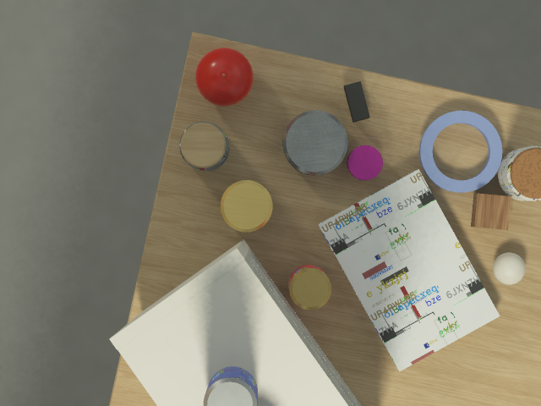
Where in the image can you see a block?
(490, 211)

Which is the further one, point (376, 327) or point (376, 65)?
point (376, 65)

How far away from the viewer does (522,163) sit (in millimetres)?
2351

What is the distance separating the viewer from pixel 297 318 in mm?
2457

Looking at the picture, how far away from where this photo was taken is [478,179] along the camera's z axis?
2.448 meters

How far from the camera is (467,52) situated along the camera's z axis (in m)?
3.416

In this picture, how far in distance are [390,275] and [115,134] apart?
1097 millimetres

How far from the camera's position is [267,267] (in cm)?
247.2

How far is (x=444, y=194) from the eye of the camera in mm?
2472

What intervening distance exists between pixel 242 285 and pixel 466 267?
547 mm

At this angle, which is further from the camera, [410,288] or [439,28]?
[439,28]

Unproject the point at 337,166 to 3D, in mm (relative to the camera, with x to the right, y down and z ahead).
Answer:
(88, -48, 2441)

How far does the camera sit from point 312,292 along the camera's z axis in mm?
2338

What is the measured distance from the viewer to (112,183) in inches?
134.48

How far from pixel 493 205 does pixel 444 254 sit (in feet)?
0.296

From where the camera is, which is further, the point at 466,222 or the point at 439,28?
the point at 439,28

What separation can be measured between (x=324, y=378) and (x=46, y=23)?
1605mm

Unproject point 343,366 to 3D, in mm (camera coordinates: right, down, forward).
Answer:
(97, 217, 2472)
